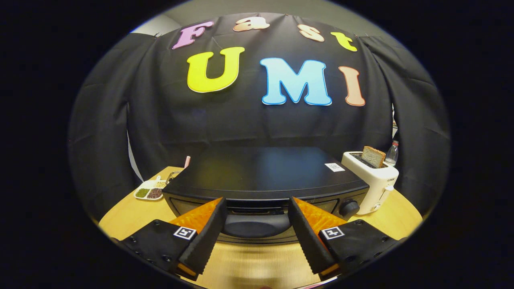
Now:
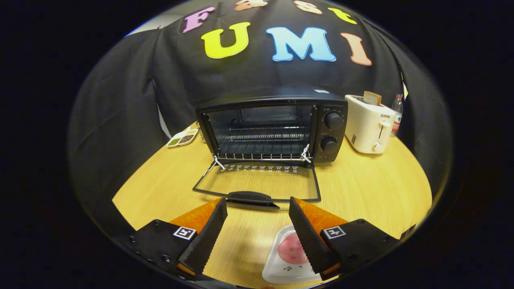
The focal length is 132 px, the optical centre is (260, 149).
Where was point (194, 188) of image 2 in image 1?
hidden
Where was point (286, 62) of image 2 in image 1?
[277, 106]
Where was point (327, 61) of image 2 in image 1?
[322, 105]
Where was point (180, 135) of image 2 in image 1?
[149, 184]
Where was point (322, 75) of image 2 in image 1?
[314, 124]
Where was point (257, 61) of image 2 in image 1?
[244, 101]
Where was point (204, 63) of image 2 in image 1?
[183, 95]
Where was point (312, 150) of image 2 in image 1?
hidden
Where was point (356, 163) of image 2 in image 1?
hidden
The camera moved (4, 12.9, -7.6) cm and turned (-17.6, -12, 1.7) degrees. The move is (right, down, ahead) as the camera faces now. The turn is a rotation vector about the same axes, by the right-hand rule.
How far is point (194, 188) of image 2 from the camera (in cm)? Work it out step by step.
In image 1: hidden, so can't triangulate
Depth by eye ~ 27.6 cm
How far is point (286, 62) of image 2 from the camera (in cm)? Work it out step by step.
In image 1: (277, 106)
Lens distortion: too large to triangulate
Depth by eye ~ 51.9 cm
